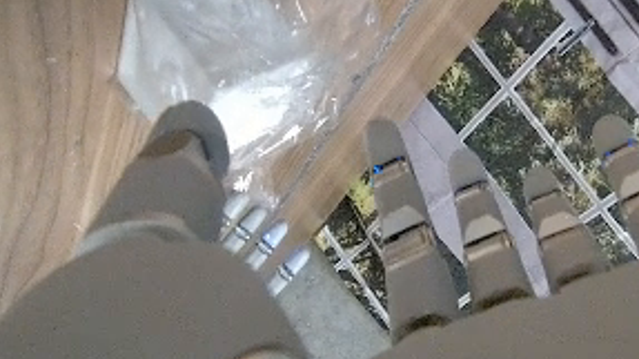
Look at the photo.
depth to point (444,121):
74.3 cm
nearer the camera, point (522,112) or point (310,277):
Point (522,112)
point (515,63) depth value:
62.8 cm
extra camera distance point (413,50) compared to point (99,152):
22.4 cm
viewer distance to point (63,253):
36.3 cm
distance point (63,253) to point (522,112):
53.6 cm
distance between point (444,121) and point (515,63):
14.8 cm
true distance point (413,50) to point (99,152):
32.8 cm
